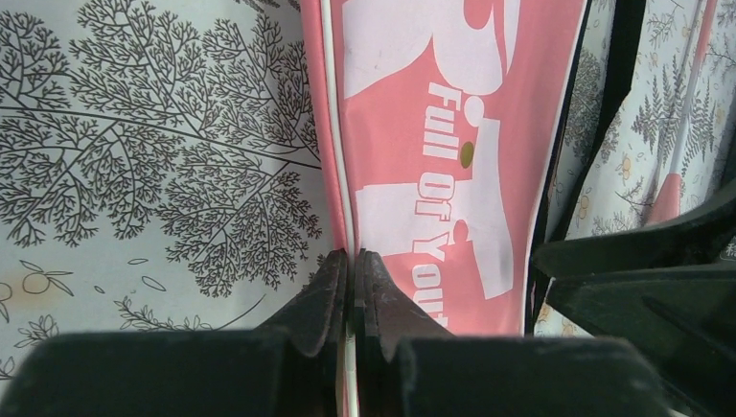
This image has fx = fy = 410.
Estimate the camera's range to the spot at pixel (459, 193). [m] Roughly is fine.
0.17
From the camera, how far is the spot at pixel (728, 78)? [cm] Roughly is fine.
41
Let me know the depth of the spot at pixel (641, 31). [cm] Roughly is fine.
31
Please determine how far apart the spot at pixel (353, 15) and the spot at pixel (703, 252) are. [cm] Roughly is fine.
22
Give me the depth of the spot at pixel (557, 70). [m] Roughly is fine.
0.20
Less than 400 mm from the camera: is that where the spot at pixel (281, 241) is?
yep
